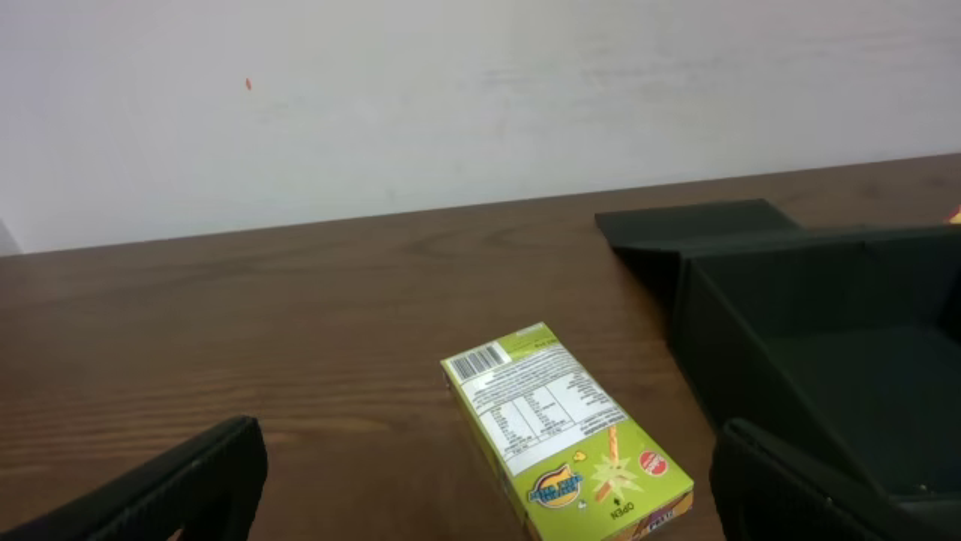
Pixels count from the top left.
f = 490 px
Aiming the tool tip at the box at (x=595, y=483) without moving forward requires 2 in to the right and 5 in down.
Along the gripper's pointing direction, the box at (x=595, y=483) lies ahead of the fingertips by 4 in.
